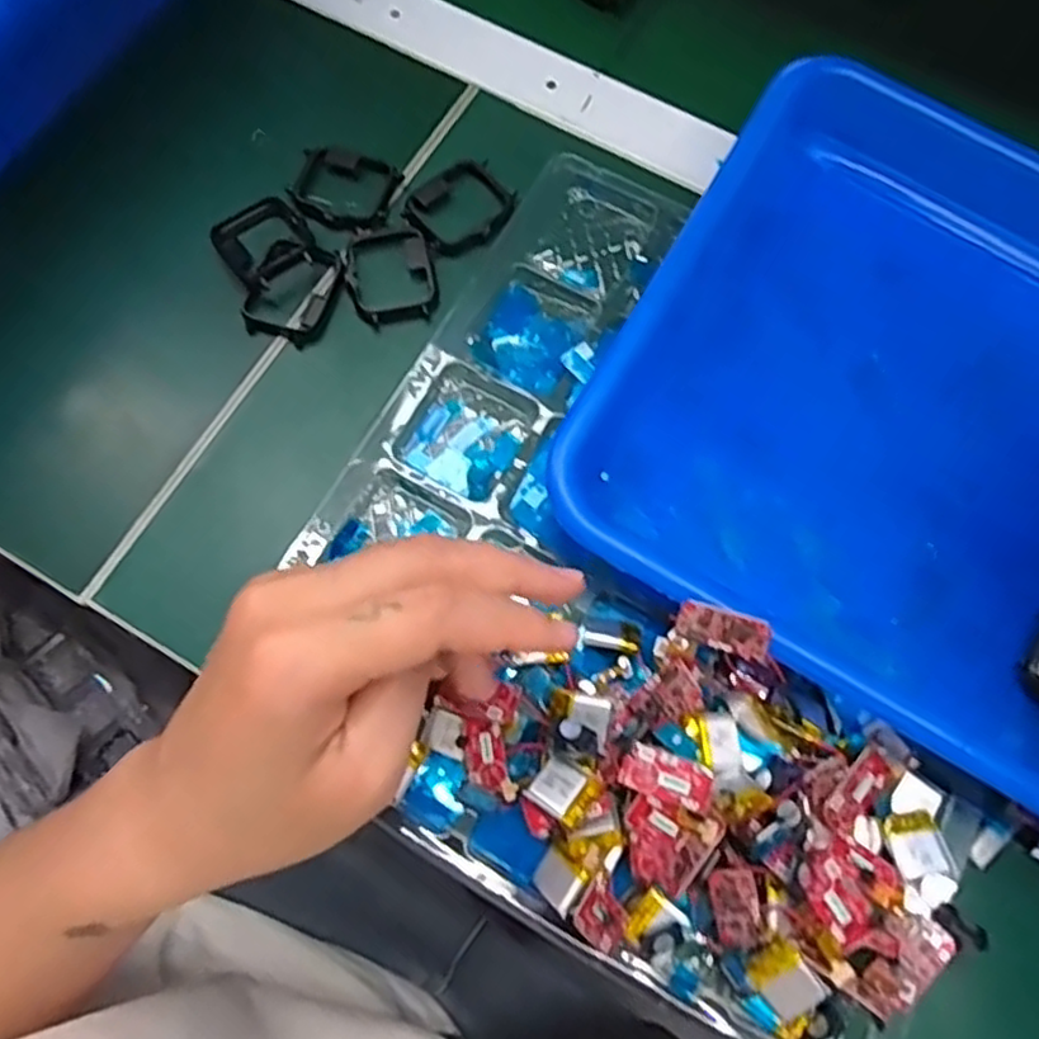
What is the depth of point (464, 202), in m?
0.358
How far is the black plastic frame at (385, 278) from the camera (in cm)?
35.2
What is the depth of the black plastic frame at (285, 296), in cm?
34.9
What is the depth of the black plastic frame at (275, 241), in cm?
35.7
